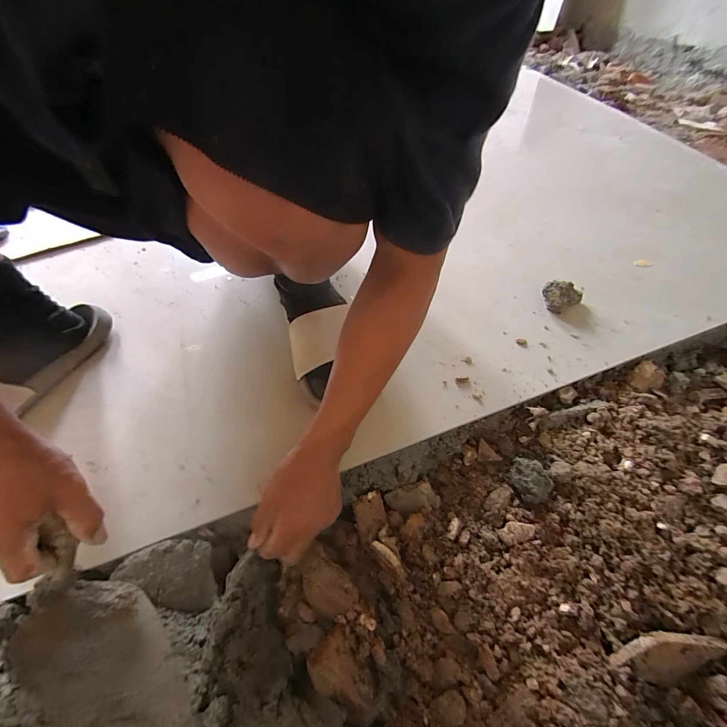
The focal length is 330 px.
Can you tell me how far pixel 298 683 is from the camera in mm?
312

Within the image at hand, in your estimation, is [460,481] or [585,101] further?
[585,101]

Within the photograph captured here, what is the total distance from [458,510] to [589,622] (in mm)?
156

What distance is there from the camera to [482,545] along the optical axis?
386 millimetres

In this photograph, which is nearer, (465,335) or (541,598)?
(541,598)

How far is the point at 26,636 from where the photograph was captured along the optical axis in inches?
9.38

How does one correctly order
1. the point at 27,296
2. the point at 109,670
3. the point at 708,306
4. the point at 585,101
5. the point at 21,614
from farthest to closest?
the point at 585,101, the point at 708,306, the point at 27,296, the point at 21,614, the point at 109,670

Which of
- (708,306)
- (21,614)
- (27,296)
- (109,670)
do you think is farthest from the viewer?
(708,306)

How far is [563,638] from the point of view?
0.33 m

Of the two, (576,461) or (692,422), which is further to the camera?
(692,422)

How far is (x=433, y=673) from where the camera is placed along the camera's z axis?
1.062 ft

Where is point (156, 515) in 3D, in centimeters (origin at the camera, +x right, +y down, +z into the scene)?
(-23.8, 17.5, 38.2)

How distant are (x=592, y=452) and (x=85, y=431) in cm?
65.4

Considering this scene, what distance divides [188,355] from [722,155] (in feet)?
4.38

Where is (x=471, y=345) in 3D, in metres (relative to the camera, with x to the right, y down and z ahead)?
(0.163, -0.027, 0.501)

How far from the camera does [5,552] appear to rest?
244 millimetres

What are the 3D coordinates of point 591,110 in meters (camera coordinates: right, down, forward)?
(0.623, -0.691, 0.904)

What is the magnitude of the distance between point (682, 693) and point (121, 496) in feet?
2.02

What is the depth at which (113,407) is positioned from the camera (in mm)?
457

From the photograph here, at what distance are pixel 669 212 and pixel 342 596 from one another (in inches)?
33.61

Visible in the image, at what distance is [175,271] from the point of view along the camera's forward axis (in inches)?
23.47

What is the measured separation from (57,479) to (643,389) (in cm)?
68.2

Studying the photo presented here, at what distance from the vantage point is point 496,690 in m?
0.31
